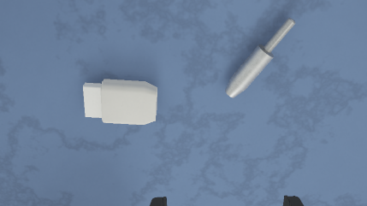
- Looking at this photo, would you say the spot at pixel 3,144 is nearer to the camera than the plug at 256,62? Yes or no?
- No.
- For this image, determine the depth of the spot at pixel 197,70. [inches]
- Along the camera's viewing axis, the spot at pixel 197,70 is 7.7 inches out.
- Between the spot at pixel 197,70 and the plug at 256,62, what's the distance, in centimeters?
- The spot at pixel 197,70 and the plug at 256,62 are 2.9 centimeters apart.
